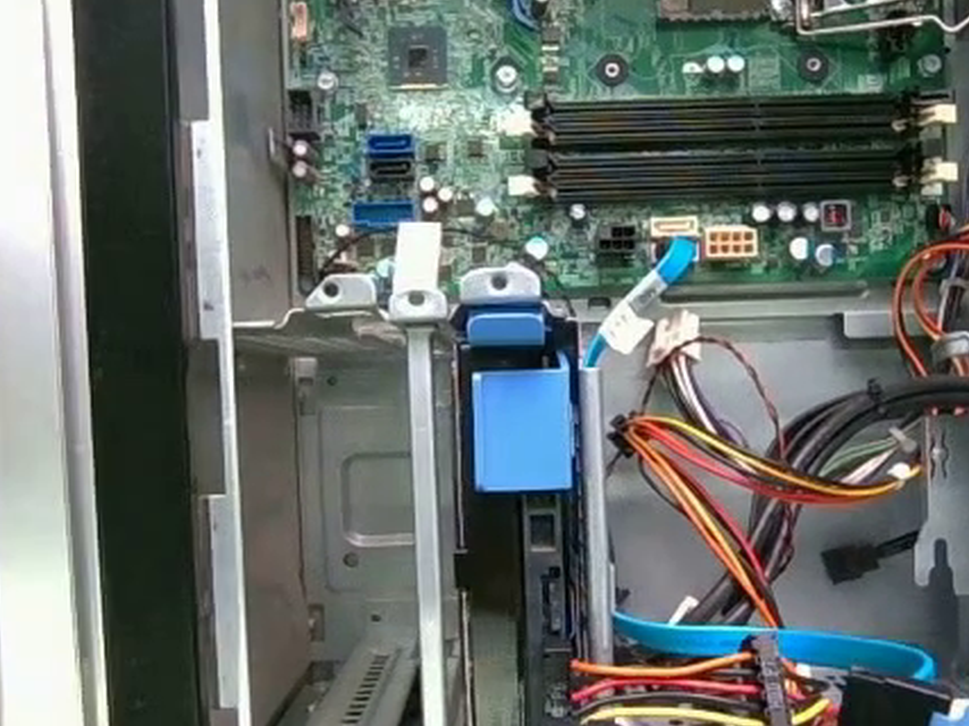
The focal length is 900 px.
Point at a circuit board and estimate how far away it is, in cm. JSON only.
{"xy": [420, 51], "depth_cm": 33.0}
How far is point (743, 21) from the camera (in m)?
0.332
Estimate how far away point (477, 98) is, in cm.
33.2
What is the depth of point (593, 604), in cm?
20.7
